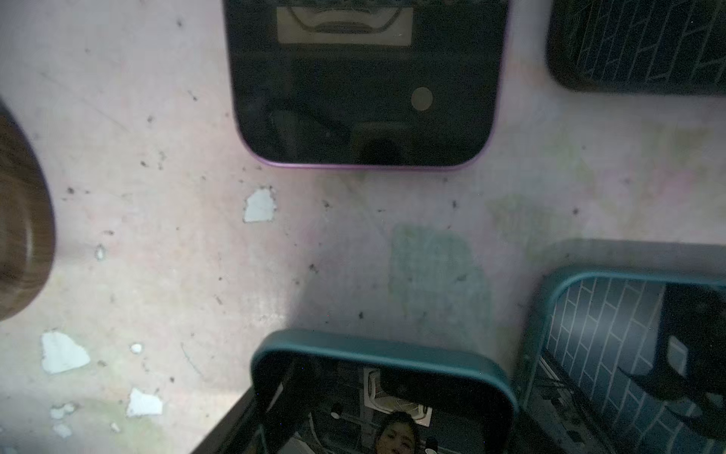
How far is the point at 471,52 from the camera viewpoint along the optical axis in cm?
6.6

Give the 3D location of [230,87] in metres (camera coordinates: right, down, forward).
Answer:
(-0.041, -0.041, 0.075)

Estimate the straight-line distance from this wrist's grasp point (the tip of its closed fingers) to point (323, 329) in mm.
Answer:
25

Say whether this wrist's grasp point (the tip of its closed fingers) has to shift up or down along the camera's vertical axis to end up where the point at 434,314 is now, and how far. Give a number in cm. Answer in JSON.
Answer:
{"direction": "up", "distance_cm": 2.5}

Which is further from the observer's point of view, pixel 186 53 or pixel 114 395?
pixel 114 395

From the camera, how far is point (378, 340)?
91 millimetres

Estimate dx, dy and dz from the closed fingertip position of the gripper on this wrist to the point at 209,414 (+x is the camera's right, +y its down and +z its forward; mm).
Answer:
(-64, 16, 9)

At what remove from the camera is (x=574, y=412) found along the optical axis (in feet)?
0.297

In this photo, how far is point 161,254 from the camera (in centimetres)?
8.8

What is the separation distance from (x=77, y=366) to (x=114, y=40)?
112mm

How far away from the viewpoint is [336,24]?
0.066 metres

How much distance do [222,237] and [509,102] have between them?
3.81 inches

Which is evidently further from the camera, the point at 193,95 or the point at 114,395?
the point at 114,395

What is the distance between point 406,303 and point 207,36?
96 mm

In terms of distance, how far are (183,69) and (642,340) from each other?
6.39 inches

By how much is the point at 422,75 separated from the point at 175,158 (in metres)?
0.078

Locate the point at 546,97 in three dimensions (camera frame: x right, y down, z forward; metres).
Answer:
(0.050, -0.037, 0.072)

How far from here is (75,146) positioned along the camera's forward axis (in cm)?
8.0

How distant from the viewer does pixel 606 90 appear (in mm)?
69

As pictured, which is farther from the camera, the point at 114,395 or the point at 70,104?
the point at 114,395

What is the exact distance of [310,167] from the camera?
75mm

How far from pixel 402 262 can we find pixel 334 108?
0.158 feet

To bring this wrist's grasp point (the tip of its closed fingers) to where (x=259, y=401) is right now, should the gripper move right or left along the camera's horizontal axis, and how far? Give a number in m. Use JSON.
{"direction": "left", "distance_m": 0.029}

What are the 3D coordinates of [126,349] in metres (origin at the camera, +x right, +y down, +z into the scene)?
(-0.093, 0.040, 0.098)

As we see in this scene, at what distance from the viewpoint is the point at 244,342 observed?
0.095 metres
